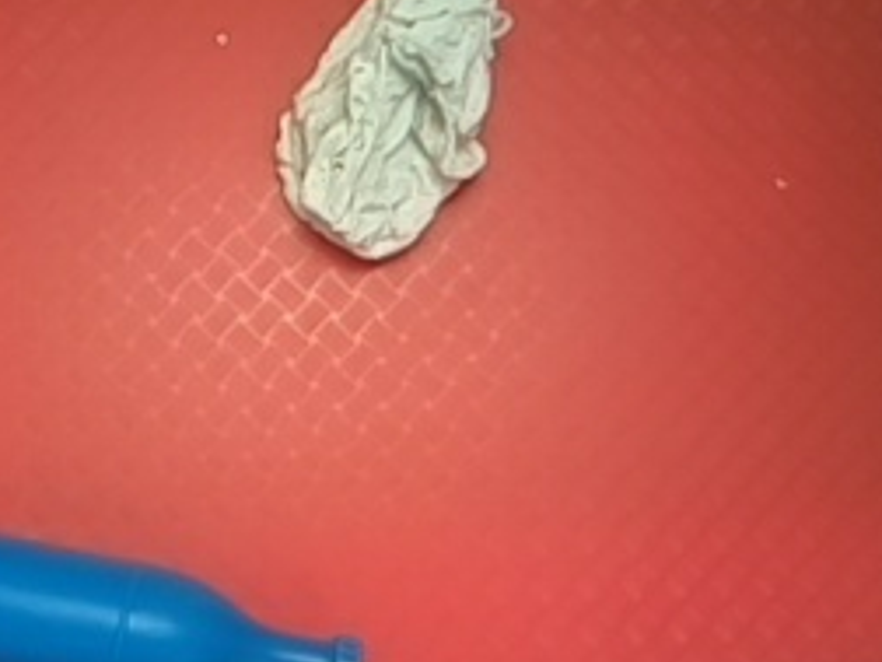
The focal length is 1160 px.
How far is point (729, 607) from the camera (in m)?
0.299
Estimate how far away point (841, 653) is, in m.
0.299
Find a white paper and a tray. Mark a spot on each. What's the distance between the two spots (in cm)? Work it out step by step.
White paper: at (400, 99), depth ≈ 30.2 cm
Tray: at (768, 397), depth ≈ 30.4 cm
Difference across the image ≈ 12.5 cm
Depth difference = 30.4 − 30.2 = 0.2 cm
Distance = √(difference across the image² + depth difference²) = √(12.5² + 0.2²) = 12.5 cm
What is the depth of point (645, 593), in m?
0.299
